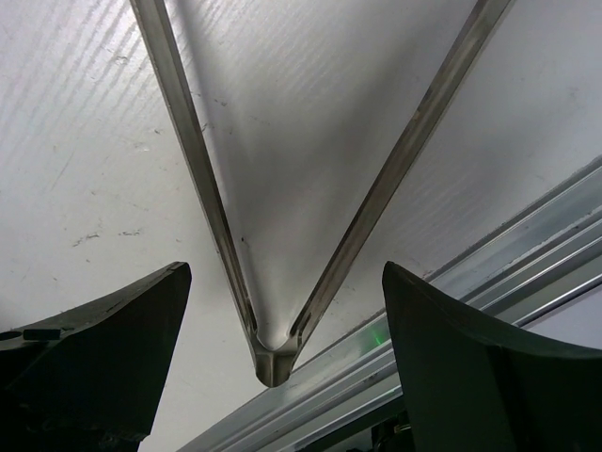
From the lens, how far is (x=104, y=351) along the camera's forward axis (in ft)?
0.287

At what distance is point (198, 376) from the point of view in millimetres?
234

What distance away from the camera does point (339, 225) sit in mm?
170

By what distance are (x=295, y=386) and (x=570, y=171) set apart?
21.5 cm

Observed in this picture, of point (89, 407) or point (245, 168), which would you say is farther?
point (245, 168)

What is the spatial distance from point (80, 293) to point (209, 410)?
124mm

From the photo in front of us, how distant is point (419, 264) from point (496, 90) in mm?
84

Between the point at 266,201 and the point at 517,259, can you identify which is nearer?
the point at 266,201

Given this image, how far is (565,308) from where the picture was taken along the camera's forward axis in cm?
19.8

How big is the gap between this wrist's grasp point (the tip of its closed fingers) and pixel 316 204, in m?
0.034

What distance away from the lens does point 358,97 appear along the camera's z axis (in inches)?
5.42

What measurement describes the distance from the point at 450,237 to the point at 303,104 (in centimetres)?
9.3

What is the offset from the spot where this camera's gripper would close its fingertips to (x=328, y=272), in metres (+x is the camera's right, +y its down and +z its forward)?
(0.020, 0.004, 0.036)

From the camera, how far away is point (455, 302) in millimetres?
103

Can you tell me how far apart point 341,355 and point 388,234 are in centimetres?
11.3

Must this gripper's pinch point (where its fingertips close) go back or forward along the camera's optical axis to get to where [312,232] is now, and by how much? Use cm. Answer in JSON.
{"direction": "forward", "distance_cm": 2.2}

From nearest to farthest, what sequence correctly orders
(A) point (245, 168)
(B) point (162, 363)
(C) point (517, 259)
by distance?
(B) point (162, 363) → (A) point (245, 168) → (C) point (517, 259)

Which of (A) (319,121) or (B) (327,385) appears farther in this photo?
(B) (327,385)

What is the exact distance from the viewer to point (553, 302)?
200 millimetres

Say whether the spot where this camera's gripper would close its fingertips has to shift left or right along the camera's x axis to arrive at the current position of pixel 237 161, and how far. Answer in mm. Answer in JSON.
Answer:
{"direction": "left", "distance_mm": 20}

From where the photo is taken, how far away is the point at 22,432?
65mm

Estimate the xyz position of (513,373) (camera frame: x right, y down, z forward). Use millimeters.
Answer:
(35, 24, 61)

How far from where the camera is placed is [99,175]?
0.510 feet

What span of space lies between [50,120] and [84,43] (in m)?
0.035

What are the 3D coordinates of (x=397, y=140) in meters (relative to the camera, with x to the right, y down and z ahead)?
(0.038, -0.036, 0.147)

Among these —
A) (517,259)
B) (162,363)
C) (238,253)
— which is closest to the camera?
(162,363)

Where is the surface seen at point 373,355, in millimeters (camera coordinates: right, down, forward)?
(49, 84, 249)
